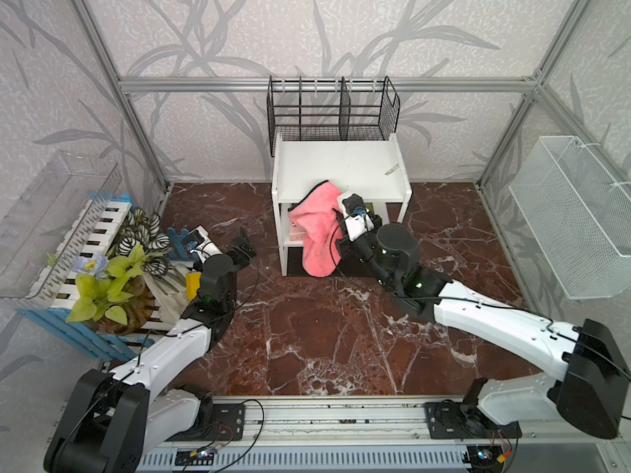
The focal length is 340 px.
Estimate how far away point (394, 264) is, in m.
0.564
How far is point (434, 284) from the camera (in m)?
0.574
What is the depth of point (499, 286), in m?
0.971
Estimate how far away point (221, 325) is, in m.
0.638
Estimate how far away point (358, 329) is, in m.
0.893
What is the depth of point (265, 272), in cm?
100.2
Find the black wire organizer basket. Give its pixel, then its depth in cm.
(354, 106), 104.1 cm
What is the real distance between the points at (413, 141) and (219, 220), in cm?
71.3
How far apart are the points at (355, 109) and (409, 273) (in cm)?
65.2
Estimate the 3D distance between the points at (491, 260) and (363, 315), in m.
0.445
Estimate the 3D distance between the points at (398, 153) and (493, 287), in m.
0.517
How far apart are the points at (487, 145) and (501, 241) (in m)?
0.332
